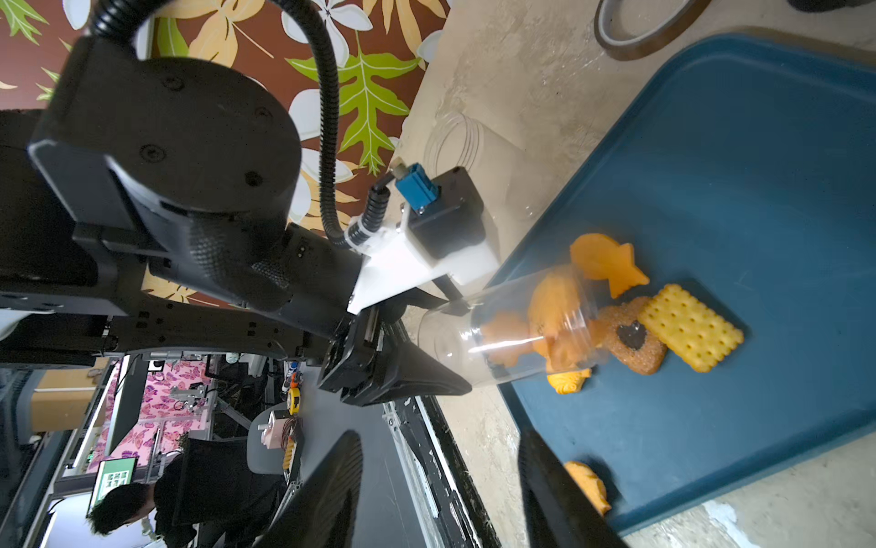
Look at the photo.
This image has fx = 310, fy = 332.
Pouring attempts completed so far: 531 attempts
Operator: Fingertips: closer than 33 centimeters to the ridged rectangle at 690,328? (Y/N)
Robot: Y
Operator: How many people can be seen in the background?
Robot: There is one person in the background.
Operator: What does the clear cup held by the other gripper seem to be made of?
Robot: Clear plastic
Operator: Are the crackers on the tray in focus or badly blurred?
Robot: Mostly in focus
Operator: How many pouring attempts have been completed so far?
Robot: 531 attempts
